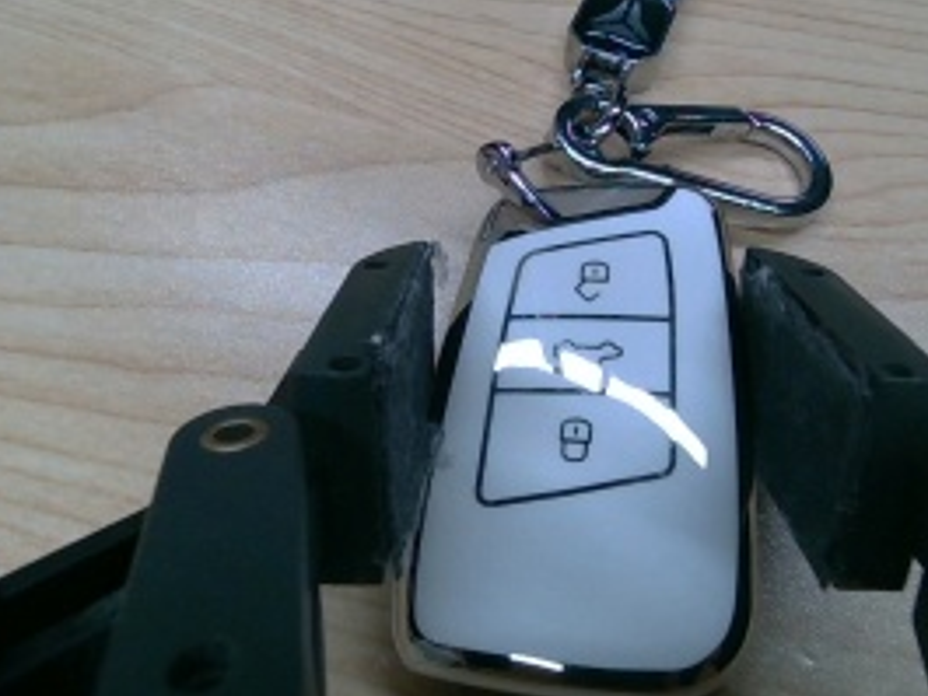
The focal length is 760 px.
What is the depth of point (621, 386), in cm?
8.4
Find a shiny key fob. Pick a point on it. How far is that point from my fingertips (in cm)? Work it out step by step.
Where the fingertips would meet: pixel (584, 327), depth ≈ 11.2 cm
Shiny key fob: pixel (572, 578), depth ≈ 7.5 cm
Forward = object depth − fingertip depth = 7.5 − 11.2 = -3.7 cm
Right of the fingertips ≈ -0.4 cm
Down from the fingertips ≈ 2.3 cm
Straight-line distance = √(forward² + right² + down²) = √((-3.7)² + (-0.4)² + 2.3²) = 4.4 cm
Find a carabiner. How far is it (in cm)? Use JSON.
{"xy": [646, 124], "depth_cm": 11.6}
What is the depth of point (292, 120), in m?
0.13
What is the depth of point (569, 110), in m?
0.11
